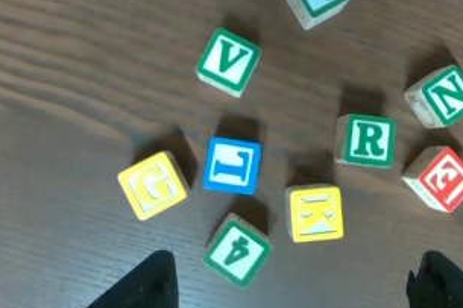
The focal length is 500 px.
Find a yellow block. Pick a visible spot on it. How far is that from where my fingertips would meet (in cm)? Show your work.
Where the fingertips would meet: pixel (287, 281), depth ≈ 9.5 cm
Yellow block: pixel (155, 187), depth ≈ 28.1 cm
Ahead = object depth - fingertip depth = 28.1 - 9.5 = 18.6 cm
Right of the fingertips ≈ -7.7 cm
Down from the fingertips ≈ 1.2 cm
Total distance = √(ahead² + right² + down²) = √(18.6² + (-7.7)² + 1.2²) = 20.2 cm
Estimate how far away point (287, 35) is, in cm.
32.9
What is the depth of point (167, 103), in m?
0.315
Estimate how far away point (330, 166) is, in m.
0.325
